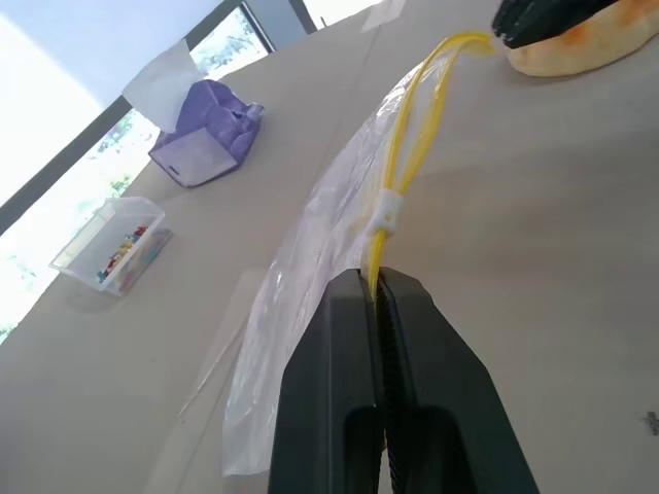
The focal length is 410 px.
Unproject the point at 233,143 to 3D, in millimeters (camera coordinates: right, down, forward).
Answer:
(-103, -120, 440)

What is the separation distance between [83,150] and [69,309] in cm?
40.5

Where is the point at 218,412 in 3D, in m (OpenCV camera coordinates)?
(-0.062, 0.090, 0.232)

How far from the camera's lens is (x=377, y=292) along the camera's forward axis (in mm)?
84

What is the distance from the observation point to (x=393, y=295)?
78mm

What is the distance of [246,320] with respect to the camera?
0.889 ft

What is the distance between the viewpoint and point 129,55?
30.62 inches

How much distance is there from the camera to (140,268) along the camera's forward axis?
1.338ft

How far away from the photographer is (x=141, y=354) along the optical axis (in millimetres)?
311

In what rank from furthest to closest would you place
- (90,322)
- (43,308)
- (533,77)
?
(43,308)
(90,322)
(533,77)

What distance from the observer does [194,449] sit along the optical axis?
0.22 meters

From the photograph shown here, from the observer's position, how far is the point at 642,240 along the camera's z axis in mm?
166

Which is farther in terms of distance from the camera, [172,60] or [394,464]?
[172,60]

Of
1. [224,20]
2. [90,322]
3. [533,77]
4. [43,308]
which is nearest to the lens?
[533,77]

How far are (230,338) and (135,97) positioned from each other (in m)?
0.29

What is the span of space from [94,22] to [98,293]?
0.59 meters

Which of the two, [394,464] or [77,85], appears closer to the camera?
[394,464]

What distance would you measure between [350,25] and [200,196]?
32.8cm

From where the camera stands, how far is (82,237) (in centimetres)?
44.9

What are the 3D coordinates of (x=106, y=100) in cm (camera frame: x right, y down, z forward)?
(-41.4, -28.8, 75.1)

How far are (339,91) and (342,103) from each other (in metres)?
0.04

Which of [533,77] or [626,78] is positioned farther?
[533,77]

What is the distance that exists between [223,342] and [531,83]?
0.891ft
